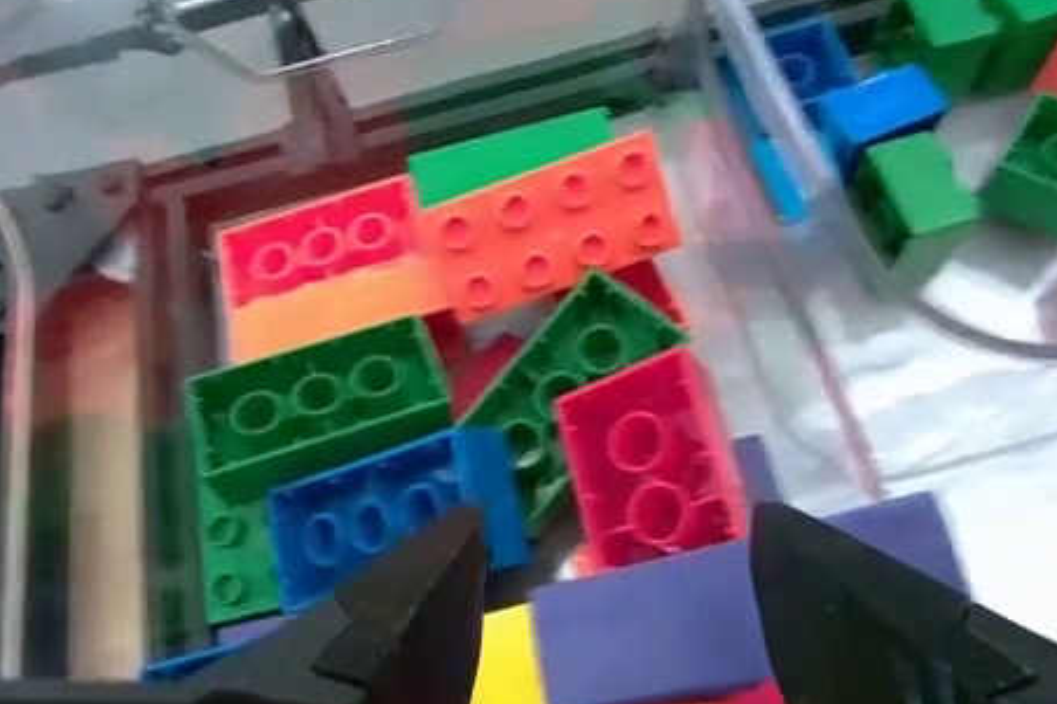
If the picture were rotated 90 degrees to the left, would the blue block at pixel (x=342, y=513) sit above or below the purple block at pixel (x=648, y=627)?
below
If you subtract the horizontal image position of the purple block at pixel (x=648, y=627) from that of the blue block at pixel (x=342, y=513), measured from the left edge, is the result positive?
no
Assuming identical actual sizes, which would cover more pixels: the purple block at pixel (x=648, y=627) or the orange brick at pixel (x=576, y=216)?
the purple block
If the image is covered over from the top downward, is the blue block at pixel (x=342, y=513) hidden before the purple block at pixel (x=648, y=627)?
yes
Which side of the photo, bottom or top, should a crop start from so that the orange brick at pixel (x=576, y=216) disappears before the blue block at pixel (x=342, y=513)?
top
